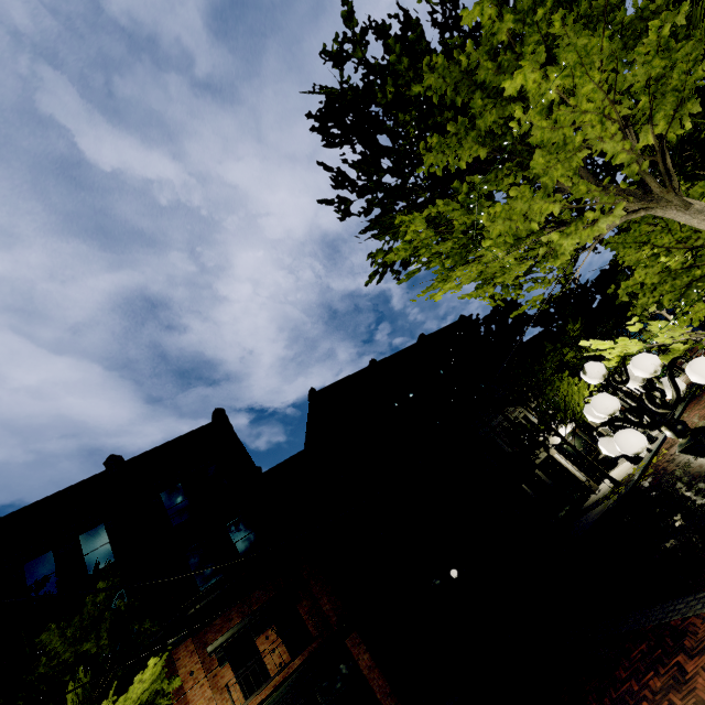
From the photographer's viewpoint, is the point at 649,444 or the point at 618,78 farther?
the point at 649,444

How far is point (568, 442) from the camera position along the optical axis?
18172 millimetres

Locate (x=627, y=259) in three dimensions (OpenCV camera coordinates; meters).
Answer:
(4.28, -1.45, 5.49)

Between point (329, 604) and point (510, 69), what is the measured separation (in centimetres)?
1696

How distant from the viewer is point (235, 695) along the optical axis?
12.1m

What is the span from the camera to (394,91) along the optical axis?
5.27 m

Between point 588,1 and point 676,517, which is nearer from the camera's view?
point 588,1

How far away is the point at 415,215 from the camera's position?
5.06 metres

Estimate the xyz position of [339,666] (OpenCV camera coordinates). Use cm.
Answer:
(-47, 1160, 1300)

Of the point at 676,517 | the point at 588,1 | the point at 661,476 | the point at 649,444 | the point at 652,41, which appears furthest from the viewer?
the point at 649,444

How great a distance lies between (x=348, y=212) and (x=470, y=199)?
12.1 ft

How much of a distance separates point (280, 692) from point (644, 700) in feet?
36.9

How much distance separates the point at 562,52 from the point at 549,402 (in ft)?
52.4

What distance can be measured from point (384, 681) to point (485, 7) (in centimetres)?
1798

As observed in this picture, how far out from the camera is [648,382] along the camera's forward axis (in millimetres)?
3904

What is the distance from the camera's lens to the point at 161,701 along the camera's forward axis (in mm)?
10125

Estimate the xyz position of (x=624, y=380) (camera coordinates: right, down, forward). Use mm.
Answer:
(2964, 307, 3848)

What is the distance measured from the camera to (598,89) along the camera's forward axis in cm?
374

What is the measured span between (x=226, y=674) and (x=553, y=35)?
1841 cm

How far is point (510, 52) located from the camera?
4117 millimetres

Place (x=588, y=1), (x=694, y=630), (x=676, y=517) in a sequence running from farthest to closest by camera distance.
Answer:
(x=676, y=517) > (x=694, y=630) > (x=588, y=1)

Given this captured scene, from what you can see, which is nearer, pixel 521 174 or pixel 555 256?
pixel 555 256

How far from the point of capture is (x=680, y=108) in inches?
147
